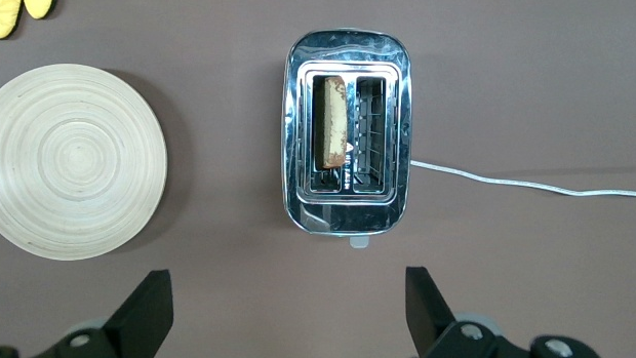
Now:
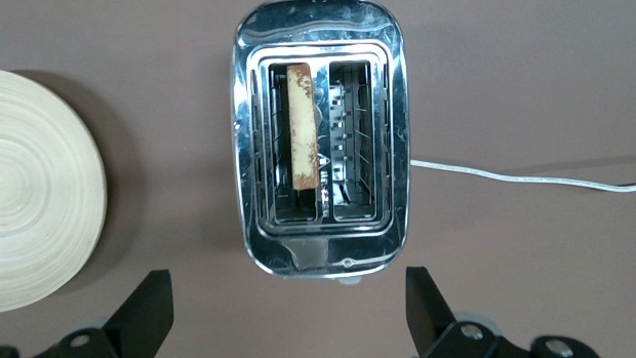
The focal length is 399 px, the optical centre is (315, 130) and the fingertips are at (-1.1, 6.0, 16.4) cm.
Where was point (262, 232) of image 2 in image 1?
[299, 197]
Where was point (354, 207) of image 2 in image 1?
[367, 186]
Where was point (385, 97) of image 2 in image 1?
[395, 104]
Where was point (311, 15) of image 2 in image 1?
[345, 42]
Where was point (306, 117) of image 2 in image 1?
[341, 112]
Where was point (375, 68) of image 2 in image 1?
[389, 82]
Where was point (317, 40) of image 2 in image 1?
[349, 60]
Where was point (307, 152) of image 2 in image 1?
[340, 137]
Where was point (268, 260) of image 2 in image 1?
[302, 219]
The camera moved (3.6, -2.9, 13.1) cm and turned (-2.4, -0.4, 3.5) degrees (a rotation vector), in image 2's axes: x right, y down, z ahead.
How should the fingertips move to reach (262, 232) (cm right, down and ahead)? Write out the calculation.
Match in image 1: (299, 197)
Lens distortion: small
With the camera's turn undone = (299, 197) rotated by (2.4, 0.4, -3.5) degrees = (305, 181)
Disparity in y = 181 − 232 = -51 px
Pixels from centre = 181 − 130 = 51 px
Depth = (focal length × move down − pixels from centre × move ahead) / disparity = (399 × (-2.9) − 51 × 13.1) / (-51) = (-1157.1 − 668.1) / (-51) = -1825.2 / (-51) = 35.8 cm
Right of the camera = (x − centre x) × depth / focal length = (262 − 315) × 35.8 / 399 = -4.8 cm
Down from the camera = (y − centre y) × depth / focal length = (232 − 130) × 35.8 / 399 = 9.2 cm
Offset = (right, down, depth) − fingertips = (-4.8, 9.2, 35.8) − (-1.1, 6.0, 16.4) = (-3.7, 3.2, 19.4) cm
Would closing now pinch that exact spot? no
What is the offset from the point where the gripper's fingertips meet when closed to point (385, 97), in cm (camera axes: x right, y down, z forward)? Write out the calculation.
Match in image 1: (395, 104)
Lens distortion: small
With the camera's turn undone = (395, 104) rotated by (2.4, 0.4, -3.5) degrees = (396, 82)
Disparity in y = 82 − 97 = -15 px
Pixels from centre = 82 − 130 = -48 px
Depth = (focal length × move down − pixels from centre × move ahead) / disparity = (399 × (-2.9) − (-48) × 13.1) / (-15) = (-1157.1 − (-628.8)) / (-15) = -528.3 / (-15) = 35.2 cm
Right of the camera = (x − centre x) × depth / focal length = (385 − 315) × 35.2 / 399 = 6.2 cm
Down from the camera = (y − centre y) × depth / focal length = (97 − 130) × 35.2 / 399 = -2.9 cm
Offset = (right, down, depth) − fingertips = (6.2, -2.9, 35.2) − (-1.1, 6.0, 16.4) = (7.3, -8.9, 18.8) cm
Would closing now pinch that exact spot? no
